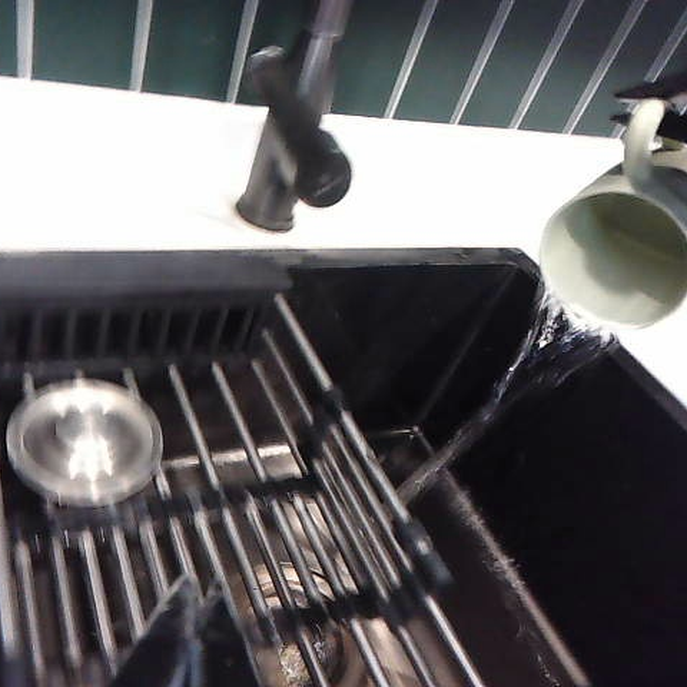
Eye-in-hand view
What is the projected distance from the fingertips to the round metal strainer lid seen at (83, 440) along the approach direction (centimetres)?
around 23.0 cm
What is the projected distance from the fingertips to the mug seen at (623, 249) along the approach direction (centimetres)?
around 32.0 cm
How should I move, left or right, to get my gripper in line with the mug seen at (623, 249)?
right
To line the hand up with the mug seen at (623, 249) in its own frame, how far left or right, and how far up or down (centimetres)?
right by 22.8 cm, then down by 6.5 cm
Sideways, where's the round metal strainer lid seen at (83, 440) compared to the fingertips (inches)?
left by 3.8 in
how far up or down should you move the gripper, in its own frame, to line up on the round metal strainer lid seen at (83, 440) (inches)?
down by 5.7 in
